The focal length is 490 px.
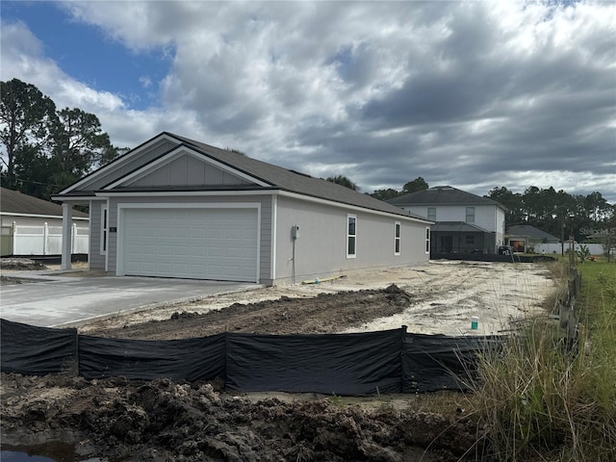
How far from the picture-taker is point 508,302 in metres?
12.2

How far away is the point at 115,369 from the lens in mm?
5742

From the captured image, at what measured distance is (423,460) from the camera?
3822 millimetres

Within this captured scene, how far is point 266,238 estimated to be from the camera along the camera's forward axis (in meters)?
14.6

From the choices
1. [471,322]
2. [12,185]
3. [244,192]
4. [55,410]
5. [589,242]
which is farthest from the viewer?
[589,242]

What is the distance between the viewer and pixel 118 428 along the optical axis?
14.8ft

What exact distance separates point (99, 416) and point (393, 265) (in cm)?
2243

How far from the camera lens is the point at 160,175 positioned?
16609mm

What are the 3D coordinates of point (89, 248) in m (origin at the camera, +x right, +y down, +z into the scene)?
(-8.72, 0.71, 19.44)

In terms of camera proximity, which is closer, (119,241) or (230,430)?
(230,430)

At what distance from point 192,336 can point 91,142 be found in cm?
5086

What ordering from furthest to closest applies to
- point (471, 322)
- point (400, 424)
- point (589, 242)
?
point (589, 242) > point (471, 322) > point (400, 424)

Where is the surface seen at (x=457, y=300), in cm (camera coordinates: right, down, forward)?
(393, 183, 1276)

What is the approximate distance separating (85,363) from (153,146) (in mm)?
14708

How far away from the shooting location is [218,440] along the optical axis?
400cm

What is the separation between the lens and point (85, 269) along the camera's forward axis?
20062mm

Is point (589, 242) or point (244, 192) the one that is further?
point (589, 242)

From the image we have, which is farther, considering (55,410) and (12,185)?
(12,185)

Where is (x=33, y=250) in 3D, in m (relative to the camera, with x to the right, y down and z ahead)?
(-15.39, 1.11, 27.22)

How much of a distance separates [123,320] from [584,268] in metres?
22.7

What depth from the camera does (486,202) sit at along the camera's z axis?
4994cm

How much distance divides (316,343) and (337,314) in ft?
15.3

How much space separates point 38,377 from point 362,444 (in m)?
4.28
